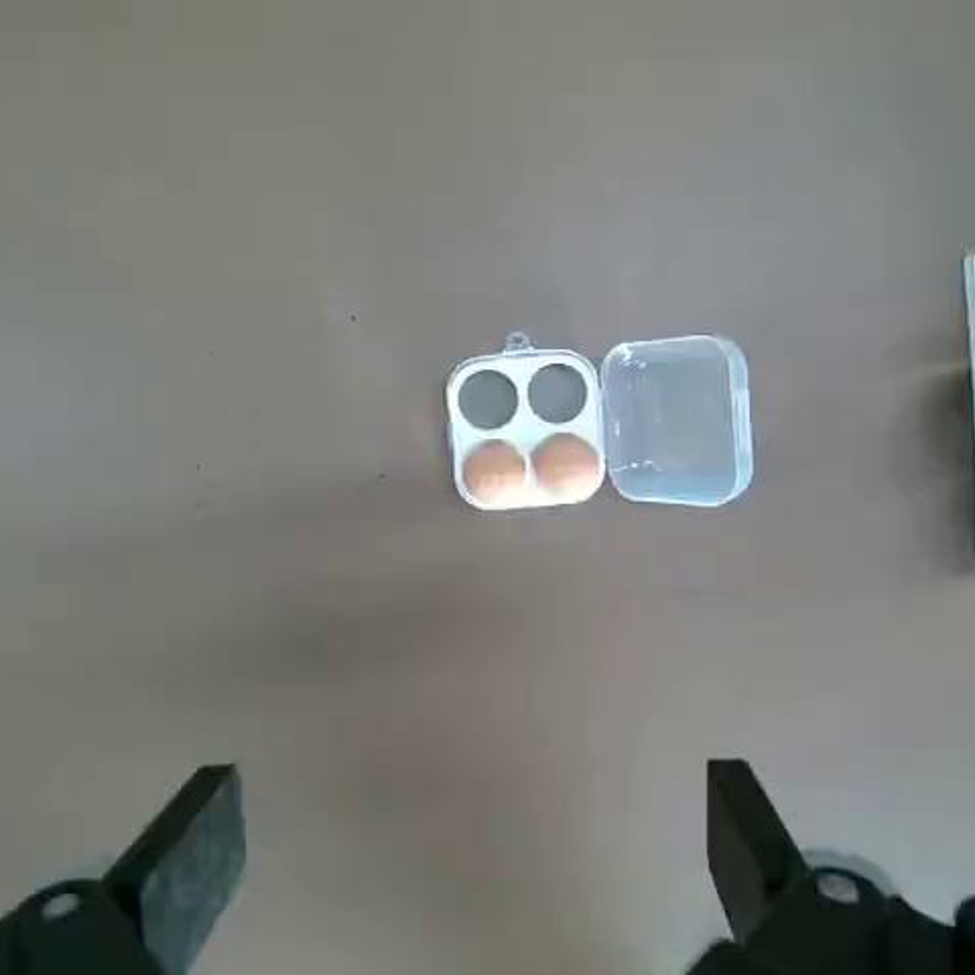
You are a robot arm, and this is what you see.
Up or down in my own frame, to aim at the raised lid near x=677, y=423? Tell me briefly. Looks like up.
How far must I translate sideways so my jaws align with the raised lid near x=677, y=423? Tell me briefly. 107 millimeters to the right or so.
camera to the raised lid near x=677, y=423 distance pls
Tell me briefly. Maybe 513 millimeters.
